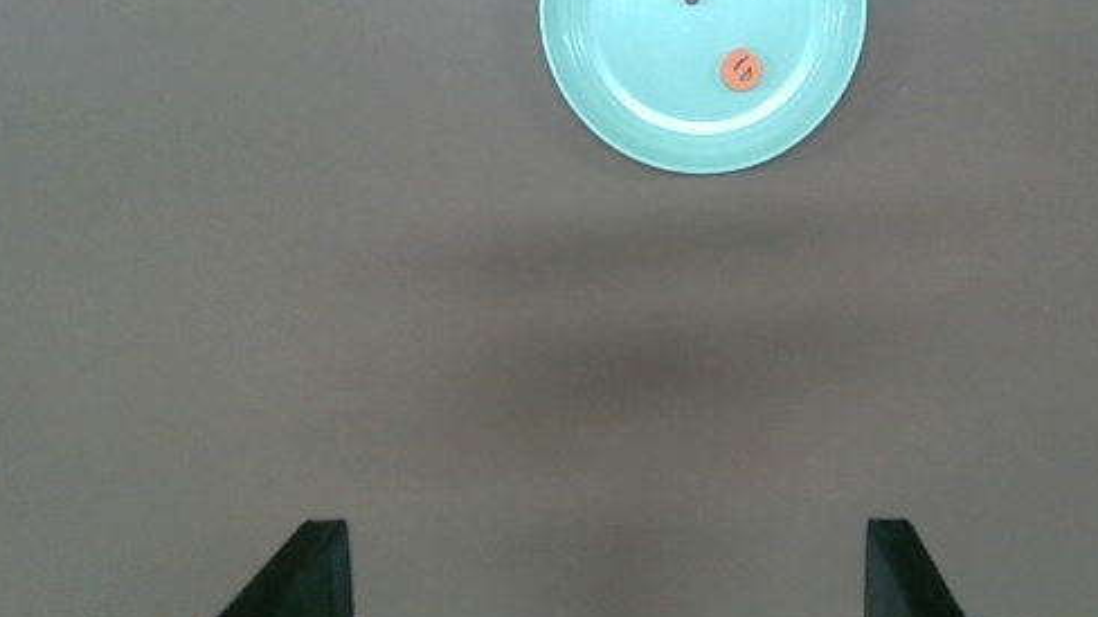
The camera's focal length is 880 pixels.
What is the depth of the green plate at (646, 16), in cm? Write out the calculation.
Real size ≈ 19.6 cm
Opposite edges: (541, 6), (865, 6)
Size in pixels = 865 − 541 = 324 px
Distance = focal length × real size / size in pixels = 880 × 19.6 / 324 = 53.2 cm
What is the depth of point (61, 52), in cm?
56.0
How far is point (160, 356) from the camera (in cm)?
60.4
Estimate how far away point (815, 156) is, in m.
0.568
